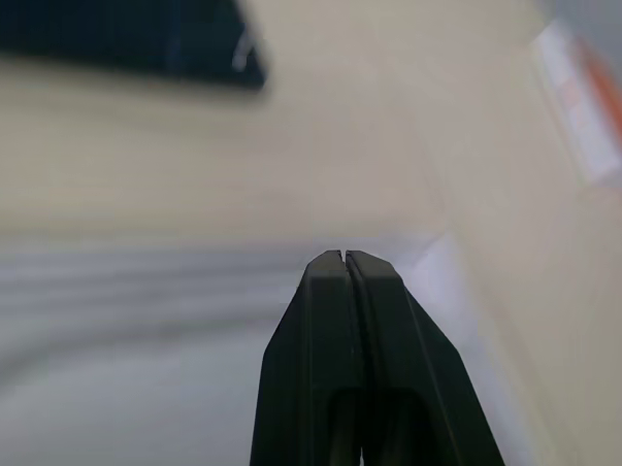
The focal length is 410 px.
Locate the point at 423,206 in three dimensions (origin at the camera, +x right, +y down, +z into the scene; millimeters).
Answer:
(54, -13, 195)

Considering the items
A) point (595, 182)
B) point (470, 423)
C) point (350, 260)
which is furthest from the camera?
point (595, 182)

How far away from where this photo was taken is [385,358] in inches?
2.39

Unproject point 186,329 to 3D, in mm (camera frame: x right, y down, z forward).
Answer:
(-34, 26, 109)

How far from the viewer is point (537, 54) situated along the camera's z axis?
1.302ft

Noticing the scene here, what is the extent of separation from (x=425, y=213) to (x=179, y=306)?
0.13 metres

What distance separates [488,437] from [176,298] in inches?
3.29

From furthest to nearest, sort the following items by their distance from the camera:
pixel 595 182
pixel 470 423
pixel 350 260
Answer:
pixel 595 182
pixel 350 260
pixel 470 423

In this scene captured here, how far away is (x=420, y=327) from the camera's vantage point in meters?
0.07

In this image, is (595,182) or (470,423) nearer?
(470,423)

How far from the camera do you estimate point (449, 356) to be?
2.49 inches

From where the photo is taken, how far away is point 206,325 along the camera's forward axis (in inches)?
4.38

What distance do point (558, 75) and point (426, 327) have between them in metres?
0.41

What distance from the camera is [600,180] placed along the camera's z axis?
34.7 cm

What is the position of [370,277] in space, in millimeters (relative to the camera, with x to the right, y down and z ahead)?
(11, 8, 74)

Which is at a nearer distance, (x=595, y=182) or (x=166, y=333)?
(x=166, y=333)

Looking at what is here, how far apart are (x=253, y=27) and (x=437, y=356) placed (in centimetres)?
16.9

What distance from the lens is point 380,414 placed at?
60mm

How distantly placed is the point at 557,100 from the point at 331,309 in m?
0.40

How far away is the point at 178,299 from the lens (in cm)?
11.2

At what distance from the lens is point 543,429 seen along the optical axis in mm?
173
